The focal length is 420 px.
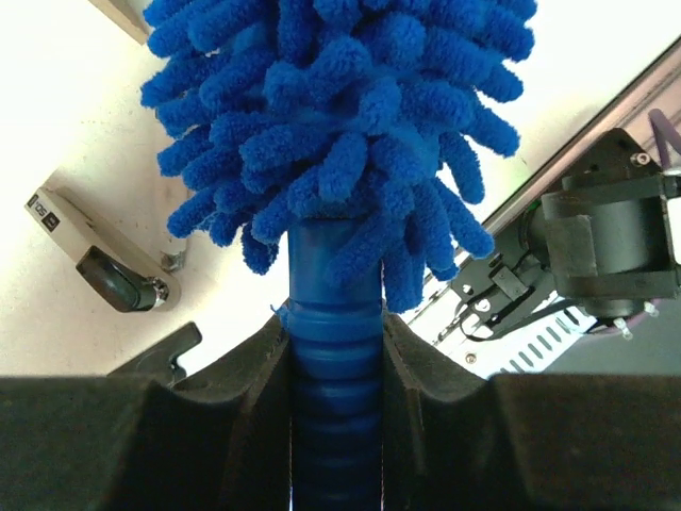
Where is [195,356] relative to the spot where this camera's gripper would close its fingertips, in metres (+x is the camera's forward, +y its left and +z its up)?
(0.244, 0.136, -0.077)

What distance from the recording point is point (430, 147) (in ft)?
0.322

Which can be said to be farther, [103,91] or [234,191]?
[103,91]

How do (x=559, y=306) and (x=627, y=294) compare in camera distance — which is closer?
(x=627, y=294)

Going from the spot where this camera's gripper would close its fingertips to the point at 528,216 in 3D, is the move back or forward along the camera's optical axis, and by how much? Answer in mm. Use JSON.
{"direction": "forward", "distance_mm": 209}

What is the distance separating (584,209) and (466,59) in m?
0.192

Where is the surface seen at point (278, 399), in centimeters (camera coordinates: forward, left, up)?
(8.5, 1.3, -2.9)

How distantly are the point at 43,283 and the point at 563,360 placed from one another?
493mm

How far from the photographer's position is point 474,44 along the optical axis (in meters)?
0.090

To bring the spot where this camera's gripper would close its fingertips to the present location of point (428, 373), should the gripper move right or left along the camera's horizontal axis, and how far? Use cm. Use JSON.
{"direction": "right", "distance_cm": 1.9}

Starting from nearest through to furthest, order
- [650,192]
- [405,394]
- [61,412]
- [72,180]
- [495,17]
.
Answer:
[61,412] → [405,394] → [495,17] → [650,192] → [72,180]

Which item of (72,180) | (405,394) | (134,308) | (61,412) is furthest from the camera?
(72,180)

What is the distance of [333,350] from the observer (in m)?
0.102

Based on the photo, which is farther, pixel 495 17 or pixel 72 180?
pixel 72 180

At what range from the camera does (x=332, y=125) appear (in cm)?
9.3

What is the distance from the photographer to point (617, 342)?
371mm

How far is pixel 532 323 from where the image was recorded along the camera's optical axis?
36.3 cm

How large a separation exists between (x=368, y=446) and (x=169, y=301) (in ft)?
1.069

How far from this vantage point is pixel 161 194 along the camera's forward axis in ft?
1.241

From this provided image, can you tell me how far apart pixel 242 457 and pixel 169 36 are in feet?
0.294

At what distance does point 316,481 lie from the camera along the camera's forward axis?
0.102 metres

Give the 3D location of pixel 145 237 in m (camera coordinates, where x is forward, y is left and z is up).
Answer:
(0.391, 0.183, 0.016)

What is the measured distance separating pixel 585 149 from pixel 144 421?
41.1cm

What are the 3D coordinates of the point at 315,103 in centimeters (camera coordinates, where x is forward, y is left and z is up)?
(9.1, 0.6, 3.3)

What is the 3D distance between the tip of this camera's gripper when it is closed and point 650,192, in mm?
187

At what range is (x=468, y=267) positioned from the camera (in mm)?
369

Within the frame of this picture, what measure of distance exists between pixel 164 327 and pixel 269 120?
13.80 inches
